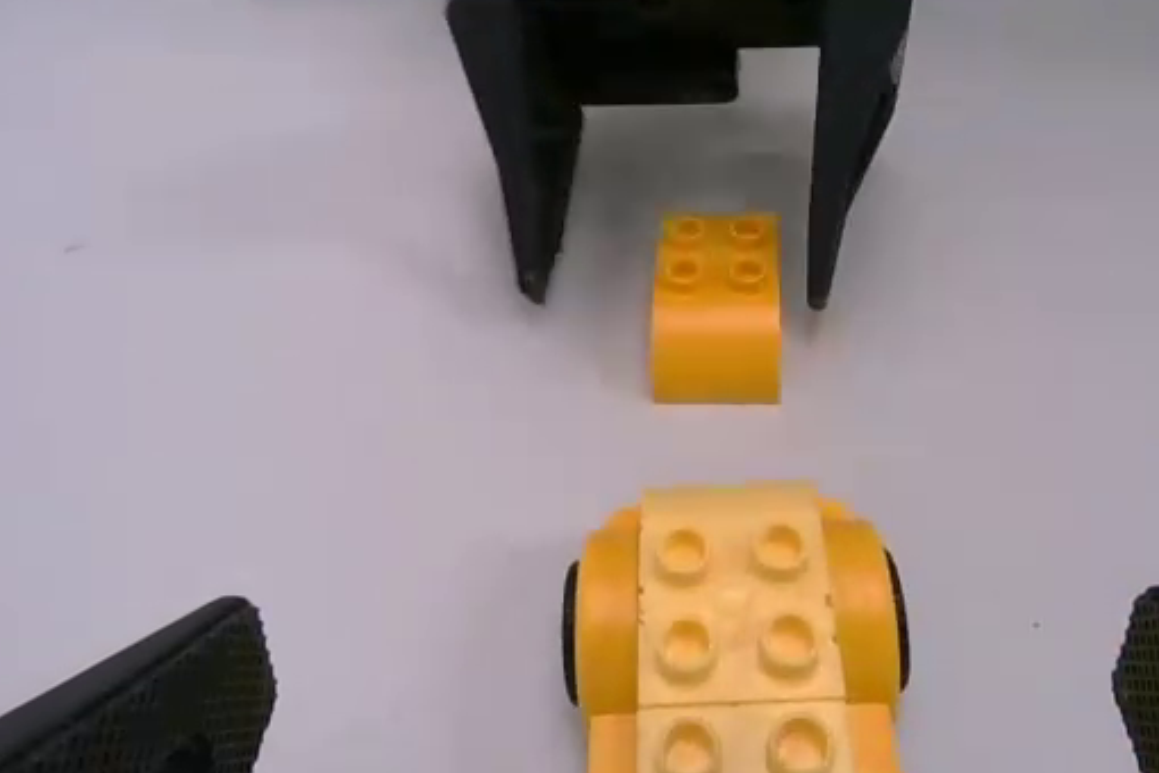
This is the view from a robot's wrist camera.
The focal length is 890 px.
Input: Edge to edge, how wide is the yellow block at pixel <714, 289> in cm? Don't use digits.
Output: three centimetres
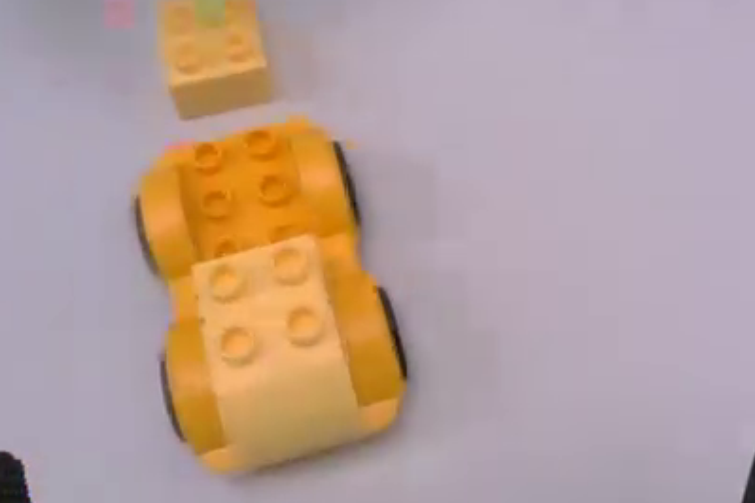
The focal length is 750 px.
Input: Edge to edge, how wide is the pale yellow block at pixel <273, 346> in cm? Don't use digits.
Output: three centimetres
